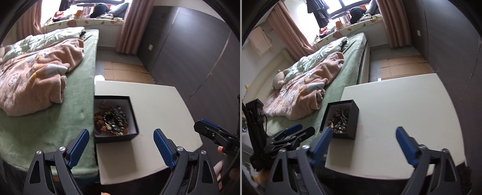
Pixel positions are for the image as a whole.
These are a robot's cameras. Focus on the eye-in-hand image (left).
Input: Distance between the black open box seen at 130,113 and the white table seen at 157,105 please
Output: Approximately 16.4 cm
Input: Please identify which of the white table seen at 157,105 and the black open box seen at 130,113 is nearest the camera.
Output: The black open box
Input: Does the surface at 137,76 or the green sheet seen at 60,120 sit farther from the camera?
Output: The surface at 137,76
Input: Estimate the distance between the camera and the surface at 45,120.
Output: Approximately 21.2 cm
